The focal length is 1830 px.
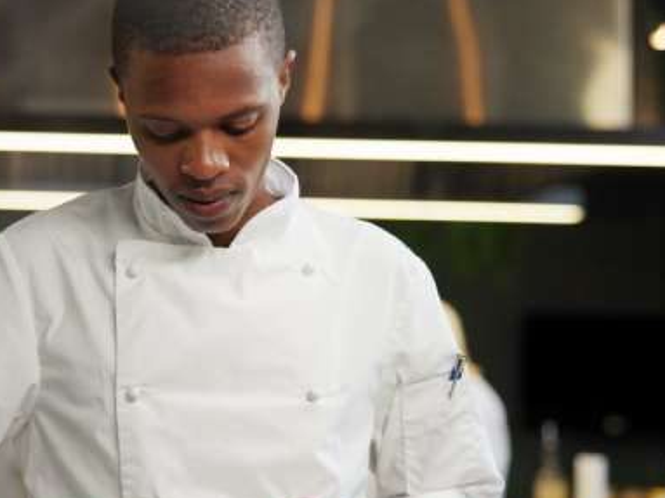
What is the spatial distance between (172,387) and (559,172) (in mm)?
3547

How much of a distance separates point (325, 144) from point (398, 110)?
19cm

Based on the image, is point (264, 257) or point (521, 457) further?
point (521, 457)

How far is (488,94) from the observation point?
404cm

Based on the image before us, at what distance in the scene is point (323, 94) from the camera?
4.01 meters

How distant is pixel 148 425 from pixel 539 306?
22.0 ft

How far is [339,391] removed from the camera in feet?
5.24

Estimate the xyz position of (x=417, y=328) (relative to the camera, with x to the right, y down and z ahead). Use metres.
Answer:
(0.08, 0.07, 1.64)

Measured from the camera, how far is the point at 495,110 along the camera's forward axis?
4019 mm

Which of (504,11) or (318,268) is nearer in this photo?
(318,268)

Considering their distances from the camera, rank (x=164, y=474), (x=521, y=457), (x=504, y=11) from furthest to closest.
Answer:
(x=521, y=457) > (x=504, y=11) > (x=164, y=474)

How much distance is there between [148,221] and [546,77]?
2.54 metres

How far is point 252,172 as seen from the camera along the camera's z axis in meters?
1.48

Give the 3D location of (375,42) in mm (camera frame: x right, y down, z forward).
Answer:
(95, -456, 4054)

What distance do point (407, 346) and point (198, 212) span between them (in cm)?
26

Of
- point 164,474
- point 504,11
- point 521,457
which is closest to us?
point 164,474

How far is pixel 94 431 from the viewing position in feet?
5.06

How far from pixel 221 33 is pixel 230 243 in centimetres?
27

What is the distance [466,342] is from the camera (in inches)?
320

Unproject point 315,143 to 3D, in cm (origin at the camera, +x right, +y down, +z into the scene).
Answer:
(-4, -23, 393)

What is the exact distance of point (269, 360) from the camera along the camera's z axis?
5.29 ft

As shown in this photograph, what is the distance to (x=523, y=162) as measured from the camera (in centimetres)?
432

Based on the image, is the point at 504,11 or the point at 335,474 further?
the point at 504,11
